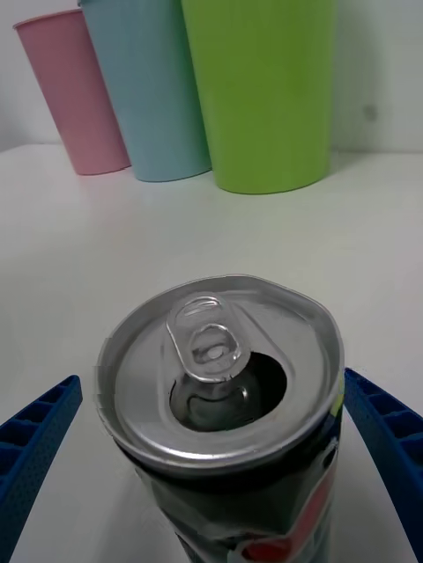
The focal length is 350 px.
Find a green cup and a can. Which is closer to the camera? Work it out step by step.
Green cup: pixel (264, 89), depth ≈ 33.8 cm
Can: pixel (237, 415), depth ≈ 6.8 cm
Depths: 6.8 < 33.8
Closer to the camera: can
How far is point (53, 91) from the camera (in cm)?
52.3
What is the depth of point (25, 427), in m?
0.110
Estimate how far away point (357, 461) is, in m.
0.146
